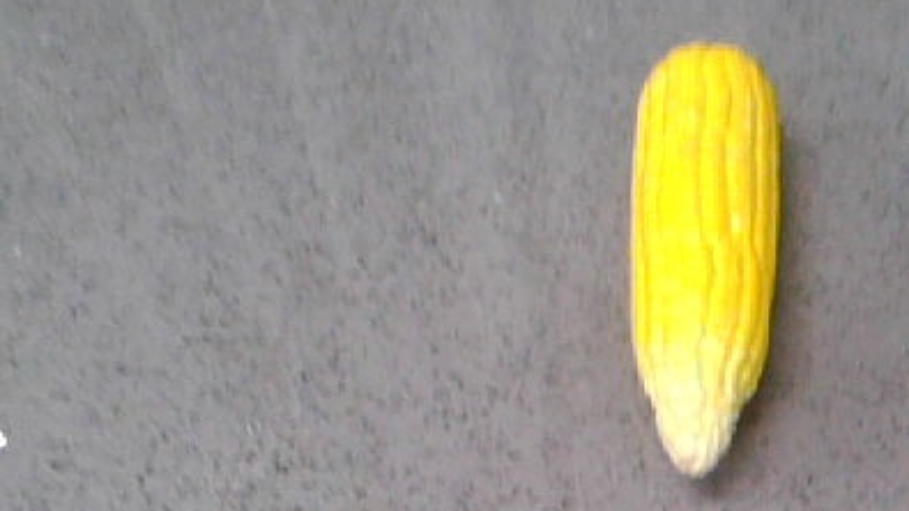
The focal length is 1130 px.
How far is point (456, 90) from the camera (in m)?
0.475
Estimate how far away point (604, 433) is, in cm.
35.3
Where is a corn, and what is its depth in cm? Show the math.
Pixel: (707, 150)
Opposite edges: (633, 256), (773, 261)
Size in pixels = sqrt((773 - 633)^2 + (261 - 256)^2) = 140 px
Physical size ≈ 4.4 cm
Depth = focal length * physical size / size in pixels = 1130 * 4.4 / 140 = 35.5 cm
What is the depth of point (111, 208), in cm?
43.0
